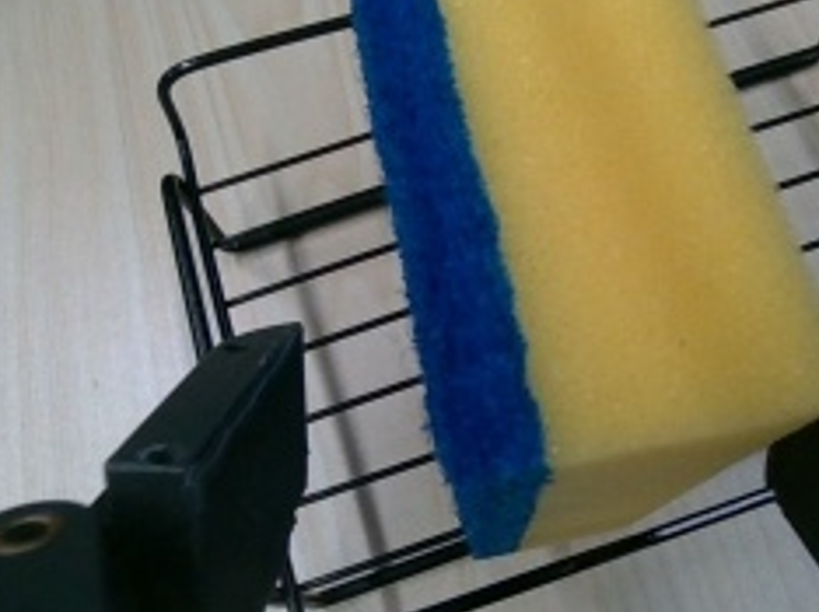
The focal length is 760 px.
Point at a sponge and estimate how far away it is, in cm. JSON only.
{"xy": [628, 344], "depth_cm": 6.3}
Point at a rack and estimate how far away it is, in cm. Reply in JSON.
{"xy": [271, 253], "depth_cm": 23.1}
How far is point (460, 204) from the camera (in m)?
0.068
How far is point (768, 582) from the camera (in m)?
0.186
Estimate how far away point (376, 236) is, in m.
0.230
